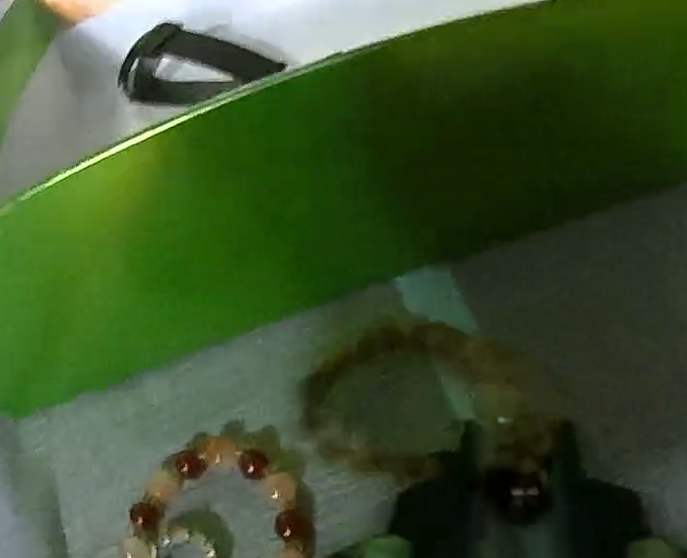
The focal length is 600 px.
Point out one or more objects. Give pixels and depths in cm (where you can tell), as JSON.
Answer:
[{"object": "red-and-cream bracelet", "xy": [222, 516]}, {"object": "green box", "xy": [358, 194], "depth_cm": 13.9}, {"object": "brown bead bracelet", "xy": [407, 399]}]

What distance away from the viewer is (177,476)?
148 mm

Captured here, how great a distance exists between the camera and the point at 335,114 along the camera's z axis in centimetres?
12.0

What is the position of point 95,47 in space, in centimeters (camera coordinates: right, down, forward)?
(-13.7, -11.7, 28.1)

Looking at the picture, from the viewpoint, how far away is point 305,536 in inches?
5.12

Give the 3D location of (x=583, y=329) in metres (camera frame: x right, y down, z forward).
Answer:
(0.060, 0.013, 0.142)

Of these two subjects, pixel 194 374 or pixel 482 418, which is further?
pixel 194 374

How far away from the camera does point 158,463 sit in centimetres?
15.3

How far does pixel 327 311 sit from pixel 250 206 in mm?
44

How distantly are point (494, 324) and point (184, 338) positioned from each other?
8.5 centimetres

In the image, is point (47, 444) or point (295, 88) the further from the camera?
point (47, 444)

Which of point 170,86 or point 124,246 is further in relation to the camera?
point 170,86

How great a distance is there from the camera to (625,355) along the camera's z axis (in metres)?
0.14

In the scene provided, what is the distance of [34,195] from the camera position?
0.12 meters

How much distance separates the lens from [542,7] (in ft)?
0.35

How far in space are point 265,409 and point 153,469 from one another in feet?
0.12

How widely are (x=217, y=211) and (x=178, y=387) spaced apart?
0.194ft

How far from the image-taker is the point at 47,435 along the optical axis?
170 millimetres
